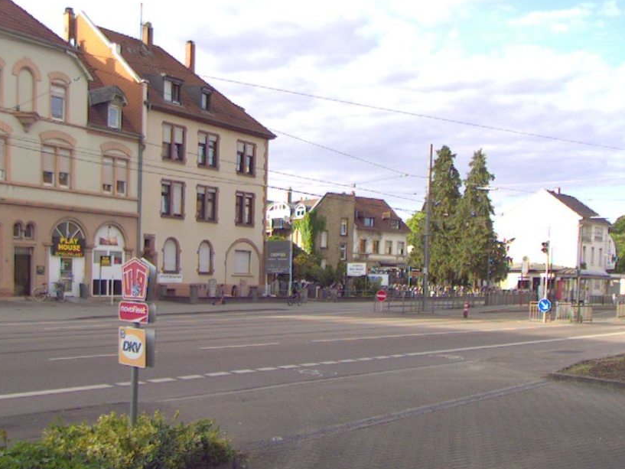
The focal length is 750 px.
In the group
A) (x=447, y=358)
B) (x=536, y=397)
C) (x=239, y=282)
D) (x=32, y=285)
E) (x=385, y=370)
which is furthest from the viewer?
(x=239, y=282)

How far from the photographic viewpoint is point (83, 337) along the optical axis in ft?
61.6

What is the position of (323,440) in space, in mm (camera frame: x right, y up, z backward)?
(116, -2161, -8131)

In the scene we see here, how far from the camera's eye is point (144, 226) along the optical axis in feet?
147

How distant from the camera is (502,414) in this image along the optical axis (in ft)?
32.0

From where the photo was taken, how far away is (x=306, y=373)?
14.1 meters

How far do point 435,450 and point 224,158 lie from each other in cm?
4437

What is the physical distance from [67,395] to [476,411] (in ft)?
19.1

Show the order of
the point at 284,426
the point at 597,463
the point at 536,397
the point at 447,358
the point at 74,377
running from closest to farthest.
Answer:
the point at 597,463, the point at 284,426, the point at 536,397, the point at 74,377, the point at 447,358

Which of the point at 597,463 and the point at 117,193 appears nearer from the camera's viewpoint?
the point at 597,463

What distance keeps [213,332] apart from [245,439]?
1404cm

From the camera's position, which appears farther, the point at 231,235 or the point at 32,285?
the point at 231,235

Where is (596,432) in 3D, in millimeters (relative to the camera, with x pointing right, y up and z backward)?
(3140, -2136, -8606)

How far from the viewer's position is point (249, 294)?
158 ft

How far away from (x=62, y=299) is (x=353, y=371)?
25822mm

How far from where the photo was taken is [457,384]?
1281 centimetres

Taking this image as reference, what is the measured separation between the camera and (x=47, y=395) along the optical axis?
10514 millimetres

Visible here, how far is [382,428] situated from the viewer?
8768 millimetres

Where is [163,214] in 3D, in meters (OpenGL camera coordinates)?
(-9.25, 1.18, -45.98)

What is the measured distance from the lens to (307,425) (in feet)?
29.5

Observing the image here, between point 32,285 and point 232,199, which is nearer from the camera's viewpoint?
point 32,285

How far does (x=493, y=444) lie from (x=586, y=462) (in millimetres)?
1073

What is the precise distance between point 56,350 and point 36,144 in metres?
25.9
